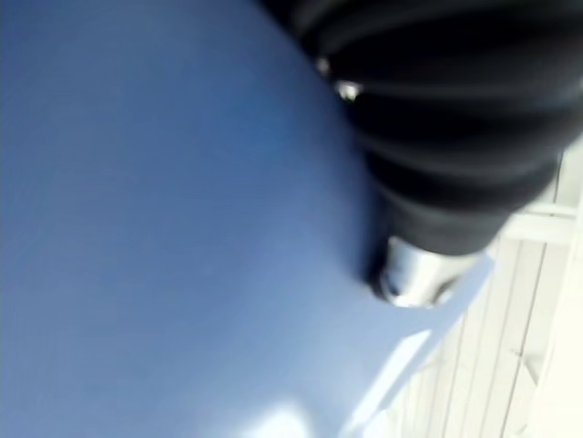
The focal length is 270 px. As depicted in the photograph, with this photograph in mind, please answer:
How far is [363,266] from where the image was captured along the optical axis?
4.28 inches

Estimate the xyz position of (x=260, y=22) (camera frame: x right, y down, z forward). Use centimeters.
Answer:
(-0.7, -4.0, 5.4)

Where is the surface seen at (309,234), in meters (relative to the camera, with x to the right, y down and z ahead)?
(0.003, 0.003, 0.090)

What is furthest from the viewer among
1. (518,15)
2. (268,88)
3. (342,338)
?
(342,338)

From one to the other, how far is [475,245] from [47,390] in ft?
0.35

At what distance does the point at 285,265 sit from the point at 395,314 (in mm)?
70

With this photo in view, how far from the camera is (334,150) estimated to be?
0.265 ft

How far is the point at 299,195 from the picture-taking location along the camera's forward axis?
0.270 feet

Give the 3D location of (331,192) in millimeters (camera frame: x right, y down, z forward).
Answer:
(10, -11, 87)

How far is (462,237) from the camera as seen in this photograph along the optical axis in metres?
0.07

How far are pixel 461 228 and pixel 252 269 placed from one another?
57 millimetres

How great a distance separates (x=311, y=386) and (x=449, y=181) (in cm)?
9.5

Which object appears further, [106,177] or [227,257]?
[227,257]

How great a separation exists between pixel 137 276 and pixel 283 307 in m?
0.05

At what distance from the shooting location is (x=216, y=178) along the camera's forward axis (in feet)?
0.22

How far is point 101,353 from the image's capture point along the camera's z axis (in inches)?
2.61

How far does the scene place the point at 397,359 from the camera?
140 millimetres

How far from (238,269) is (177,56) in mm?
53

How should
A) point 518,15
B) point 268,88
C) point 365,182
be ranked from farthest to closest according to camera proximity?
point 365,182 → point 268,88 → point 518,15

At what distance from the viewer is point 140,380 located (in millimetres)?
73

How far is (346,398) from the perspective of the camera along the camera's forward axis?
12.8cm

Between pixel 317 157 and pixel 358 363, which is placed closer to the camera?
pixel 317 157
